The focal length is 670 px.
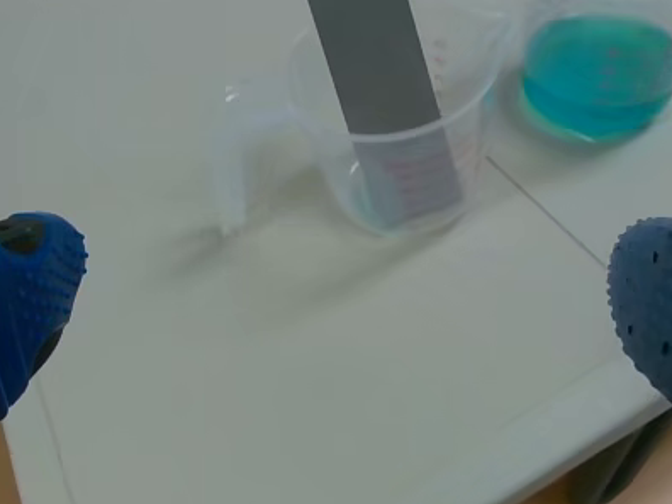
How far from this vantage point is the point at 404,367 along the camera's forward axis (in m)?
0.297

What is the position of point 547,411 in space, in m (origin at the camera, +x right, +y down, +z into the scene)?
(0.085, 0.065, 0.280)

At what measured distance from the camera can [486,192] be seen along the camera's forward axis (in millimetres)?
344

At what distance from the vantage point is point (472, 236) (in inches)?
12.99

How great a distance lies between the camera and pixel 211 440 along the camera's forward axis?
0.941 feet

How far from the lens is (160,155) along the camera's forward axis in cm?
38.4

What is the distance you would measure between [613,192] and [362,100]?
0.131 m

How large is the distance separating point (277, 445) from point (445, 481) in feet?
0.228

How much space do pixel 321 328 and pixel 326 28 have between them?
0.457ft

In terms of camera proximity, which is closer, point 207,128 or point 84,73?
point 207,128

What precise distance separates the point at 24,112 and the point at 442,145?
0.282 meters

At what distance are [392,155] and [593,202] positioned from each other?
10.9 cm

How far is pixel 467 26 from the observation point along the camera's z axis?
349 mm

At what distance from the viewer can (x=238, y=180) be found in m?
0.366

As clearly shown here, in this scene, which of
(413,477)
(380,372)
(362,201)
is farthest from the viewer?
(362,201)

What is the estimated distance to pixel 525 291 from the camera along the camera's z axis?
31.1 cm

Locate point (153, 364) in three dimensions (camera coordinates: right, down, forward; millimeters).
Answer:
(-85, 52, 309)

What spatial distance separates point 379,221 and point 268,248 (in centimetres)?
5.7

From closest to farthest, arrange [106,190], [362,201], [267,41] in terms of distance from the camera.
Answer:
[362,201]
[106,190]
[267,41]

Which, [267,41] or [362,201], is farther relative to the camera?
[267,41]

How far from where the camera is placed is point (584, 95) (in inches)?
13.49

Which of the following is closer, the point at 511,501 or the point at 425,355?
the point at 511,501

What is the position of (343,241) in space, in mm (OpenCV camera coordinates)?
(3, -5, 336)
